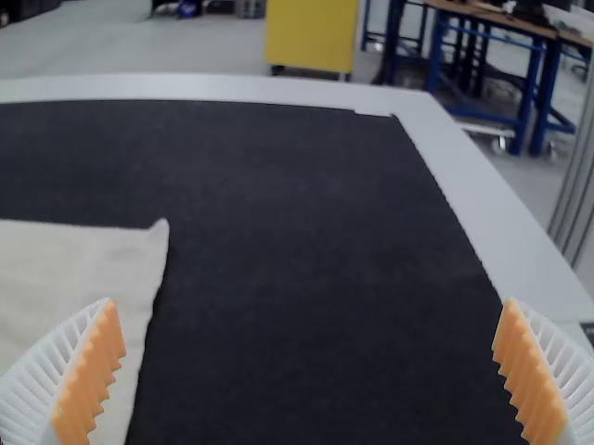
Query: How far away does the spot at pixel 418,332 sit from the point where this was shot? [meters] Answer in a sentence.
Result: I'd say 0.396 metres.
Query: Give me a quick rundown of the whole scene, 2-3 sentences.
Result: The view is over a black work surface with a light grey border, with a cream cloth lying on the left side. Two white ribbed gripper fingers with orange pads show at the bottom corners. Behind the table, out of focus, are a yellow object on the floor and blue-framed workbenches.
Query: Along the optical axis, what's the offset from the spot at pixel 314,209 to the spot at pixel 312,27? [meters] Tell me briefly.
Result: Close to 2.843 metres.
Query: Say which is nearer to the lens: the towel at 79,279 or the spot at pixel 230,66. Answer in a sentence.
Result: It looks like the towel at 79,279 is nearer.
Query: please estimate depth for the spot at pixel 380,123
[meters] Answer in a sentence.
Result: The camera is 0.838 metres from the spot at pixel 380,123.
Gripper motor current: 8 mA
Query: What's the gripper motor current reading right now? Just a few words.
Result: 8 mA
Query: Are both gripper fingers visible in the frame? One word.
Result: Yes
